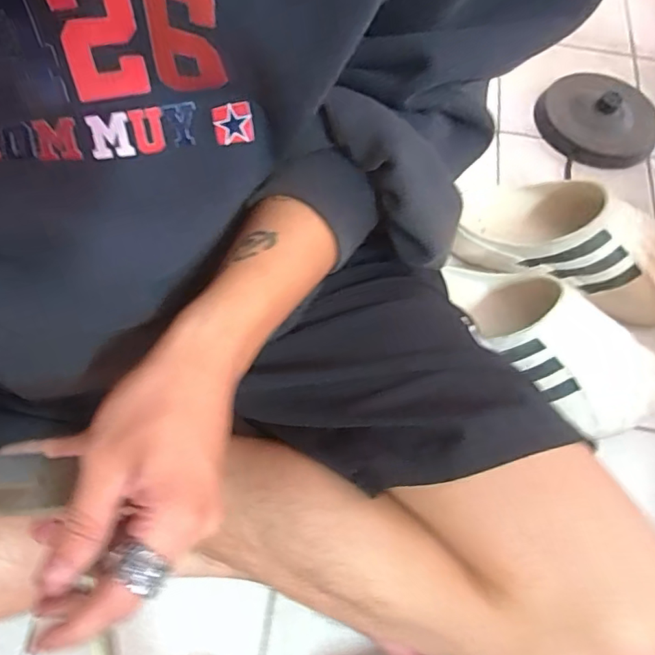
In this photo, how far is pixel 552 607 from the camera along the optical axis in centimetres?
24.7

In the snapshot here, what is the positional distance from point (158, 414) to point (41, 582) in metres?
0.085

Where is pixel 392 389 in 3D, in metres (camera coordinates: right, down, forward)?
(0.042, 0.044, 0.332)

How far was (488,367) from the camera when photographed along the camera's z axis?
332mm

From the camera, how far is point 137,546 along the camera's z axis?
0.184 m

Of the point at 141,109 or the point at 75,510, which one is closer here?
the point at 75,510

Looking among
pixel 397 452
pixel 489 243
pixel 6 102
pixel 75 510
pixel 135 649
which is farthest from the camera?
pixel 489 243

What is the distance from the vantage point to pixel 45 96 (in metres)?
0.247

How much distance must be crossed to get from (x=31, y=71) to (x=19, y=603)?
339 mm

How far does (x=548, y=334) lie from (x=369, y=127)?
283 millimetres

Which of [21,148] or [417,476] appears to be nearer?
[21,148]

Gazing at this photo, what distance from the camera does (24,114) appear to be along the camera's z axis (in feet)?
0.807

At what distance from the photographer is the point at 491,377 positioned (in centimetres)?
32.4

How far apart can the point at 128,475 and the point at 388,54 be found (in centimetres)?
25.5

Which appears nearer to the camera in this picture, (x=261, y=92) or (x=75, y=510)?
(x=75, y=510)

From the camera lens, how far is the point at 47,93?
24.6cm

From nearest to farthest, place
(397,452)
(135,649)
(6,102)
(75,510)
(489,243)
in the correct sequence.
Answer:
(75,510), (6,102), (397,452), (135,649), (489,243)

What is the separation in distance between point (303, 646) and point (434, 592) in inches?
7.38

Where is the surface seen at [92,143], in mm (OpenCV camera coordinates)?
(-125, -96, 256)

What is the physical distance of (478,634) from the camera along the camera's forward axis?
259mm

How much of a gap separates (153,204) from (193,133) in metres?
0.046

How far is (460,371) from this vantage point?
0.324m

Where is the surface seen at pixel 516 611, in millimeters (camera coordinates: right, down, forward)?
(100, 152, 253)
